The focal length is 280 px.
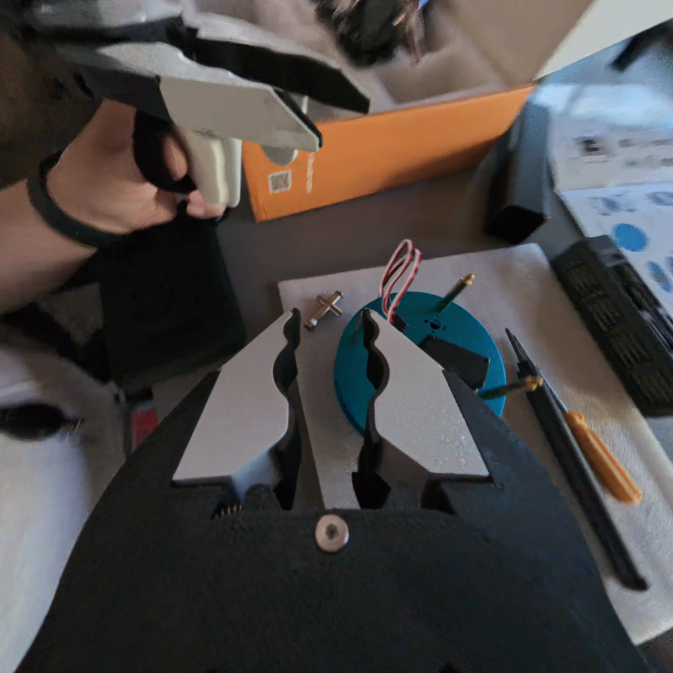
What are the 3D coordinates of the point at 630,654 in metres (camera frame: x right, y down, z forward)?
(0.043, 0.046, 0.041)

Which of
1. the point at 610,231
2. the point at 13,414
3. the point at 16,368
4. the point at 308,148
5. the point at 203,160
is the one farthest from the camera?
the point at 610,231

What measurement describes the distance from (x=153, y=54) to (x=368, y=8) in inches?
9.11

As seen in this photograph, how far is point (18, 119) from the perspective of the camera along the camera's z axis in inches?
48.92

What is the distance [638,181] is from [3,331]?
0.718 meters

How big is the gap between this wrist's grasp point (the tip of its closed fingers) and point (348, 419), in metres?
0.093

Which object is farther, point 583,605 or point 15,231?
point 15,231

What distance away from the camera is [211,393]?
0.279 feet

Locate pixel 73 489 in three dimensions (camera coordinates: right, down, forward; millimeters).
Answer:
(-196, 114, 211)

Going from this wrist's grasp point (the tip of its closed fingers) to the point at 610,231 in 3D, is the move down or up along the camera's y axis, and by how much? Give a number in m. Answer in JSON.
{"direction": "up", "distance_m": 0.107}

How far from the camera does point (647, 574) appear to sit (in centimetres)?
20.0

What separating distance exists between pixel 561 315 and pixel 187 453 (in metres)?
0.333

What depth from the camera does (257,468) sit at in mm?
66

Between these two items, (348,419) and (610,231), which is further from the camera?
(610,231)

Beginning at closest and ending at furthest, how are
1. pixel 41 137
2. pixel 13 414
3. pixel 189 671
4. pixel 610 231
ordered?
pixel 189 671
pixel 13 414
pixel 610 231
pixel 41 137

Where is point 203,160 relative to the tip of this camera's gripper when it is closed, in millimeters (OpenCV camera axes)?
(-64, -74, -13)

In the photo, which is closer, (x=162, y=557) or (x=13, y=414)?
(x=162, y=557)

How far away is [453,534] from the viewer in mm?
50

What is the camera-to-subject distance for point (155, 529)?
0.054 metres

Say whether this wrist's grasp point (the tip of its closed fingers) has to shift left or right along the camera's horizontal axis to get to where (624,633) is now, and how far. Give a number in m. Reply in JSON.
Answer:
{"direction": "right", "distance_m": 0.045}

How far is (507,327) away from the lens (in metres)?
0.265

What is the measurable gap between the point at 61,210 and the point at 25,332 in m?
0.196

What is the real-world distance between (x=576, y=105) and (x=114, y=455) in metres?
0.705

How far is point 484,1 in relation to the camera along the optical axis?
295 mm

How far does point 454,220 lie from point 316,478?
293 millimetres

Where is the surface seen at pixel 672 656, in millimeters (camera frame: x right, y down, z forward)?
(221, 211, 186)

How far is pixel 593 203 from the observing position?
1.111 ft
